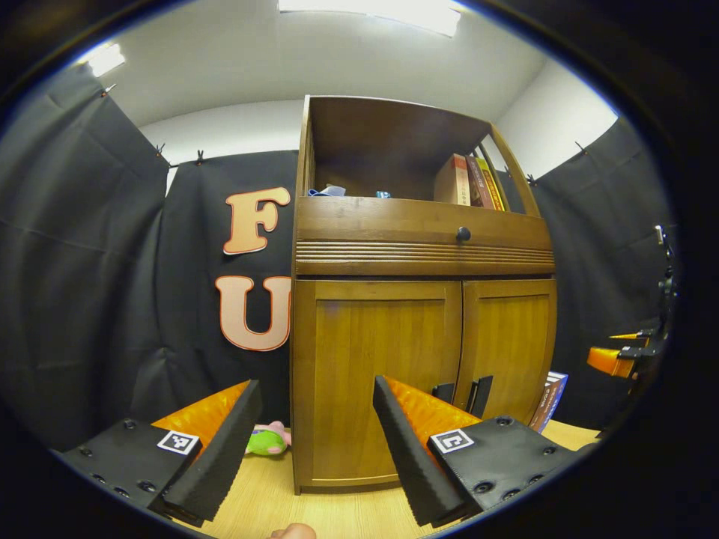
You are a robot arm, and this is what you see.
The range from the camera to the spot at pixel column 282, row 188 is 100.5 centimetres.
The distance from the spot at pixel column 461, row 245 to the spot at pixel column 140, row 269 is 105.0 centimetres.
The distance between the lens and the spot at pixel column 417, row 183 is 90.8 centimetres.
